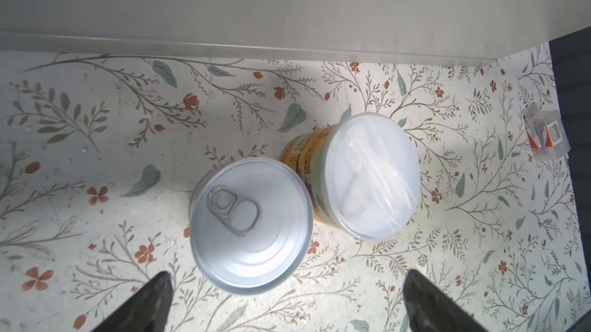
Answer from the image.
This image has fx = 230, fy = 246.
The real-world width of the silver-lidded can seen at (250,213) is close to 7.4 cm.
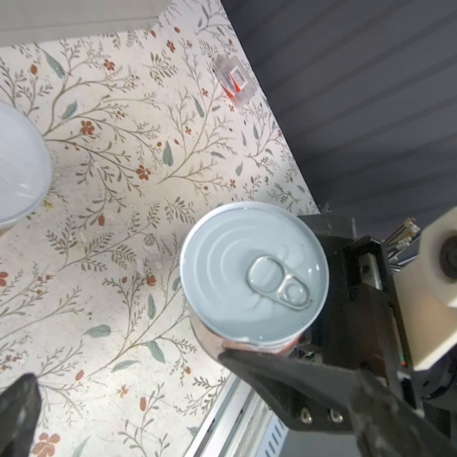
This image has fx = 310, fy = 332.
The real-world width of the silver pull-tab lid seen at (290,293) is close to 1.8 cm.
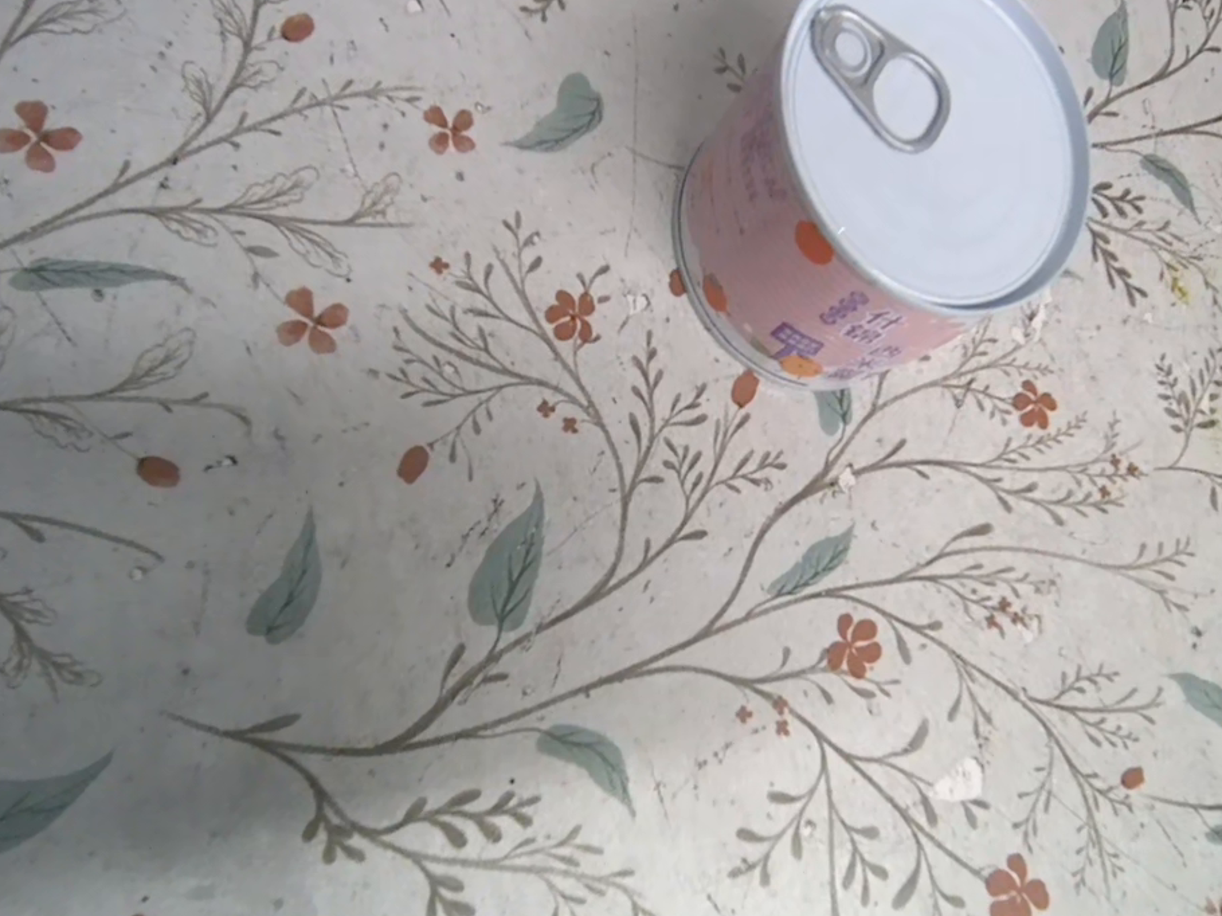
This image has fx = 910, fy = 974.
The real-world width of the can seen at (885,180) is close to 7.3 cm.
